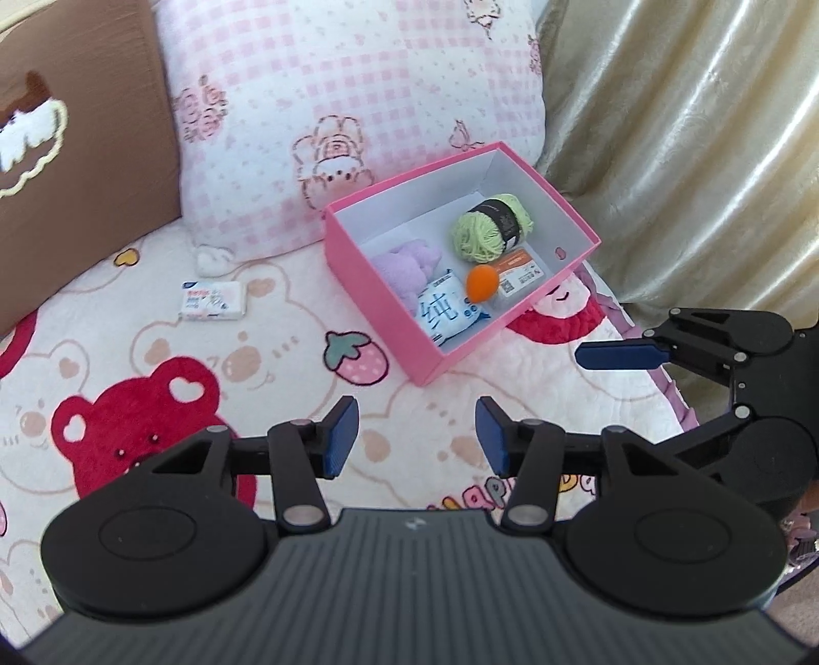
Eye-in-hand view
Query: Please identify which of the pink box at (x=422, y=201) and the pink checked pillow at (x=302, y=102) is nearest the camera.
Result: The pink checked pillow.
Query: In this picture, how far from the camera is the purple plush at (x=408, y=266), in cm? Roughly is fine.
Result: 45 centimetres.
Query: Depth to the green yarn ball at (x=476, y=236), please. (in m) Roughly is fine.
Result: 0.46 metres.
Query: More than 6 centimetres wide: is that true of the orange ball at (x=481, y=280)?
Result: Nope.
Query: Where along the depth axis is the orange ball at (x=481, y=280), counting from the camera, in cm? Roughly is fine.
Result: 45 centimetres.
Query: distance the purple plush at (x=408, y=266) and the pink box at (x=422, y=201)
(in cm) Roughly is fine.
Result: 12 centimetres.
